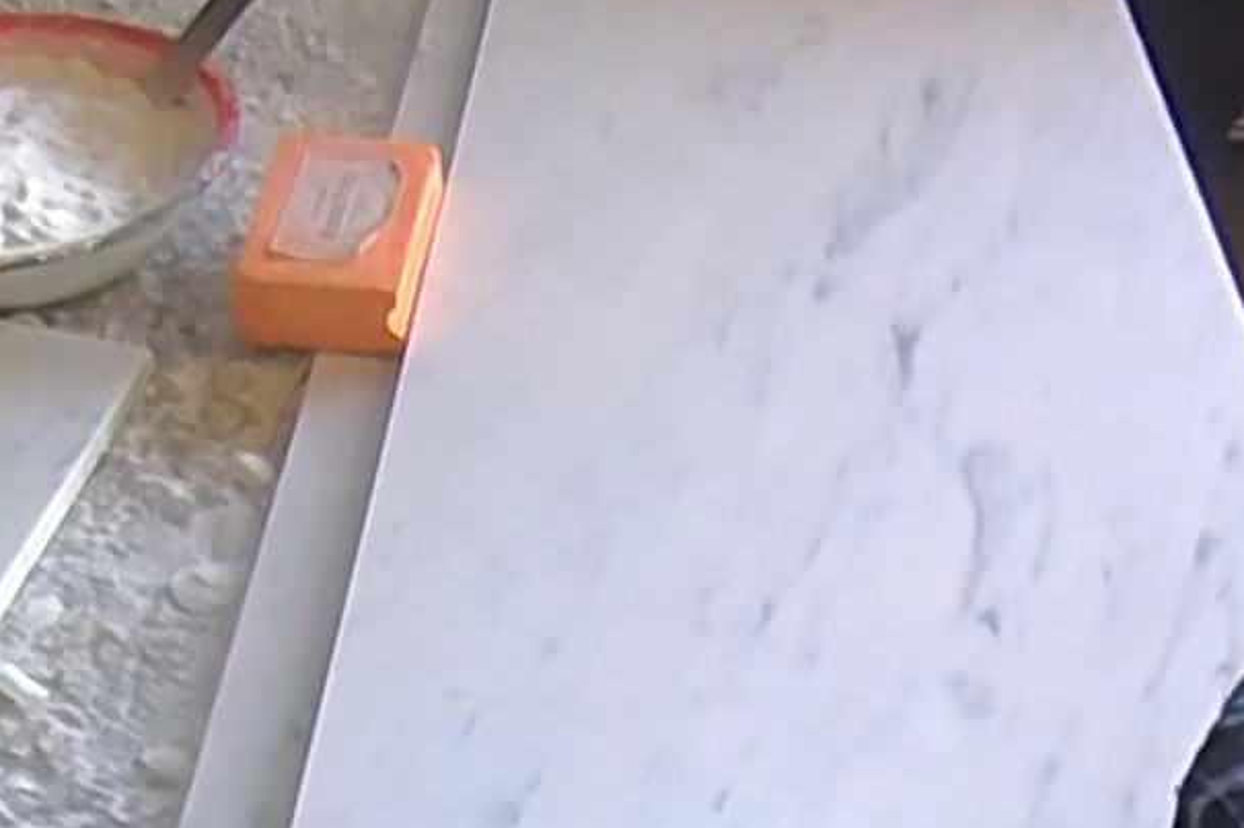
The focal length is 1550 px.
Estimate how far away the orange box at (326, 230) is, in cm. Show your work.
Opposite edges: (338, 133), (338, 354)
True span ≈ 7.9 cm
Apparent span = 354 - 133 = 221 px
Distance from the camera = focal length * true span / apparent span = 1550 * 7.9 / 221 = 55.4 cm
